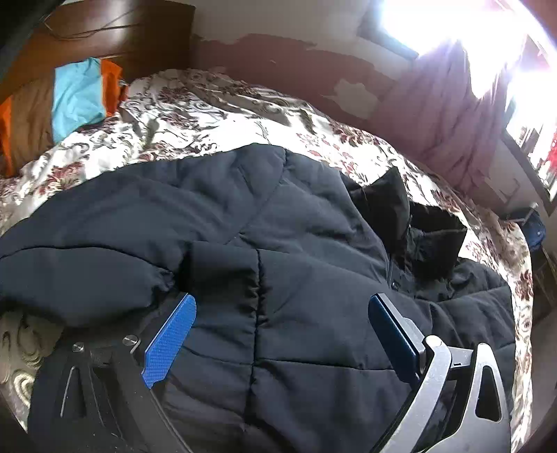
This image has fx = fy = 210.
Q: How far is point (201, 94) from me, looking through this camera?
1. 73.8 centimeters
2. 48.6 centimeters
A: 1
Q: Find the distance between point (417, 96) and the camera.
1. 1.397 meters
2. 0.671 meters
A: 2
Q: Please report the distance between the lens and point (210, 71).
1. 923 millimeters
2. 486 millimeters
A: 1
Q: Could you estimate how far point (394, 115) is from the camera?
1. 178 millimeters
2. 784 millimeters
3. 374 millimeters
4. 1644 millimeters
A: 2
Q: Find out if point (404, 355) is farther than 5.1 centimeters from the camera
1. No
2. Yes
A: 2
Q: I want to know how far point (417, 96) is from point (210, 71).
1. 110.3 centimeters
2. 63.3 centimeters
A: 1
